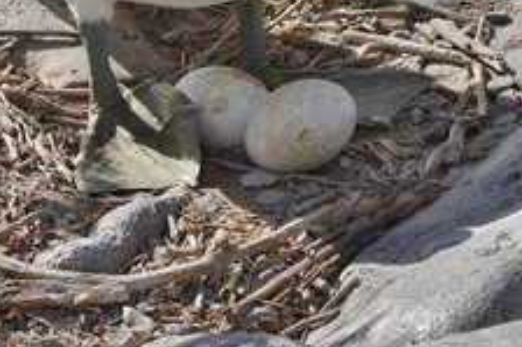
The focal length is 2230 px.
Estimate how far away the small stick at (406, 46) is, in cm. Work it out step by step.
Endpoints: (344, 35), (468, 62)
Real span ≈ 31.9 cm
Span in the image = √((468 − 344)² + (62 − 35)²) = 127 px
Depth = focal length × real span / span in the image = 2230 × 31.9 / 127 = 560.1 cm
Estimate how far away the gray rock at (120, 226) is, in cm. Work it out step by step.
Endpoints: (58, 270), (188, 190)
Real span ≈ 33.6 cm
Span in the image = √((188 − 58)² + (270 − 190)²) = 153 px
Depth = focal length × real span / span in the image = 2230 × 33.6 / 153 = 489.7 cm
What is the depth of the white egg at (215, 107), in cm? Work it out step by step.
Endpoints: (177, 89), (267, 89)
Real span ≈ 21.1 cm
Span in the image = 267 − 177 = 90 px
Depth = focal length × real span / span in the image = 2230 × 21.1 / 90 = 522.8 cm
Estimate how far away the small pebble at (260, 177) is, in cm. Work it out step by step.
Endpoints: (240, 178), (280, 178)
Real span ≈ 9.3 cm
Span in the image = 280 − 240 = 40 px
Depth = focal length × real span / span in the image = 2230 × 9.3 / 40 = 518.5 cm
